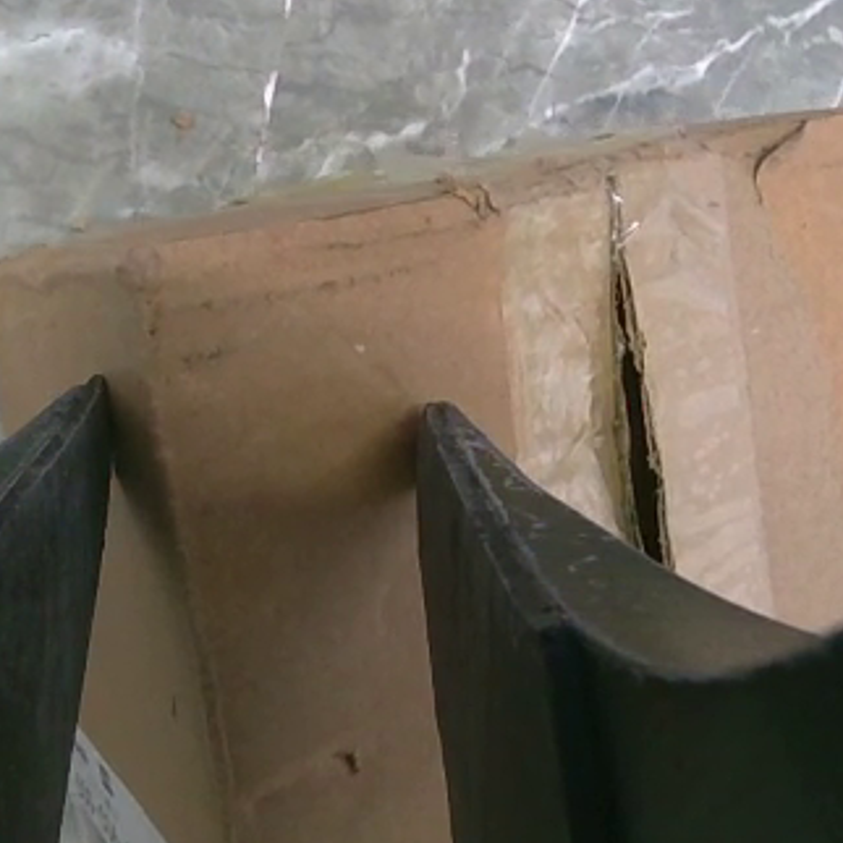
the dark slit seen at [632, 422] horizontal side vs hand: Right
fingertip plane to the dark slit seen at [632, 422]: 0.9 cm
